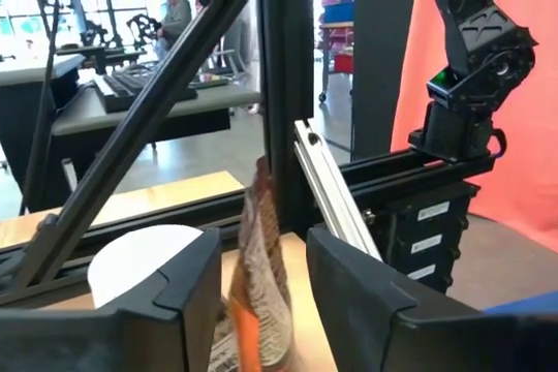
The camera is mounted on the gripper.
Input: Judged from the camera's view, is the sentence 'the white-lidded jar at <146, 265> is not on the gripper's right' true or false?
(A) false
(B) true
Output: (B) true
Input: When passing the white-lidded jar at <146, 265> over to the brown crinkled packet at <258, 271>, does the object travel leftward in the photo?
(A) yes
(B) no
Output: (B) no
